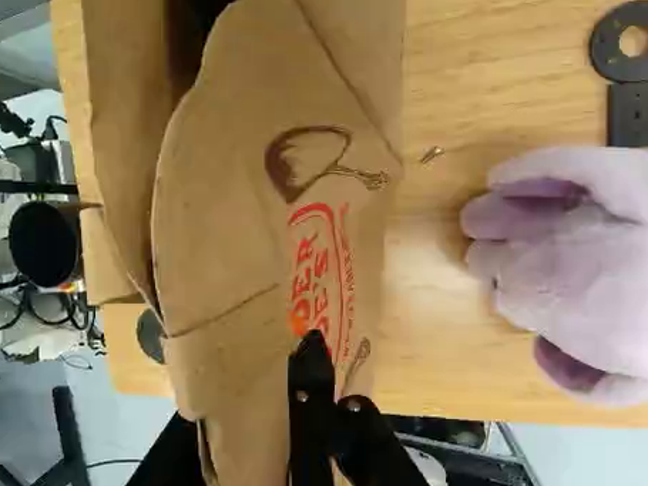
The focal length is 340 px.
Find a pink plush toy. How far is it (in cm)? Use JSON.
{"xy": [587, 251], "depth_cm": 21.5}
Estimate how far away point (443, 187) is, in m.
0.39
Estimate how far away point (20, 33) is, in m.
0.61
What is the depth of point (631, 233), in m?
0.20
